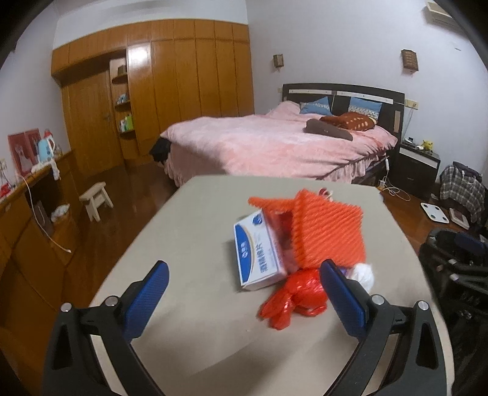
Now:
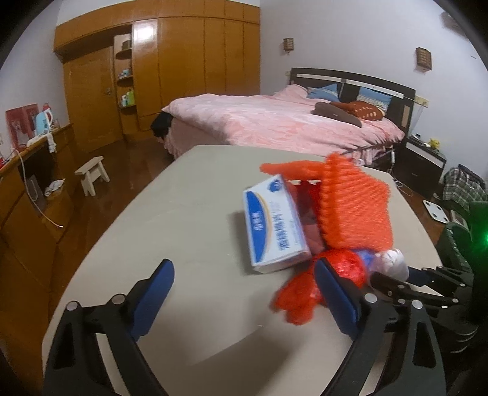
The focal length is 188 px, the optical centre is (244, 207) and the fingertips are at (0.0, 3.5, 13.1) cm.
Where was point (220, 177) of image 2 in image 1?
[215, 207]
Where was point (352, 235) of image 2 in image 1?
[319, 257]
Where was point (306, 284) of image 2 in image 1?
[282, 298]
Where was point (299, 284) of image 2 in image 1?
[276, 299]
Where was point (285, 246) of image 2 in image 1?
[264, 269]
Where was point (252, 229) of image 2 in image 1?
[240, 256]
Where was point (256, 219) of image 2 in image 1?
[243, 248]
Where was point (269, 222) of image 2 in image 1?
[253, 250]
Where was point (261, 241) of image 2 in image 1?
[247, 266]
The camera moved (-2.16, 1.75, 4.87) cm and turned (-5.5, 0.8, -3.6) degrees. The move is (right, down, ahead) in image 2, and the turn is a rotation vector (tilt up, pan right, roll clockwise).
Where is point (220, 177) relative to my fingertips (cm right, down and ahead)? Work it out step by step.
Same point in image 1: (215, 207)
Lens distortion: too large to triangulate
Depth ≈ 37.3 cm
Right of the camera ≈ -4.9 cm
Down from the camera ≈ -6.1 cm
From the fingertips = (right, down, depth) - fingertips = (-4.9, -6.1, 37.3) - (0.0, 3.5, 13.1) = (-4.9, -9.6, 24.2) cm
Would closing now pinch that exact spot? no
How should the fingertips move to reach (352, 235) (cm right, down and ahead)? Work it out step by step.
Same point in image 1: (319, 257)
Lens distortion: too large to triangulate
Depth ≈ 14.7 cm
Right of the camera ≈ 9.8 cm
Down from the camera ≈ 2.6 cm
From the fingertips = (right, down, depth) - fingertips = (9.8, 2.6, 14.7) - (0.0, 3.5, 13.1) = (9.8, -0.9, 1.6) cm
Would closing now pinch that exact spot? no
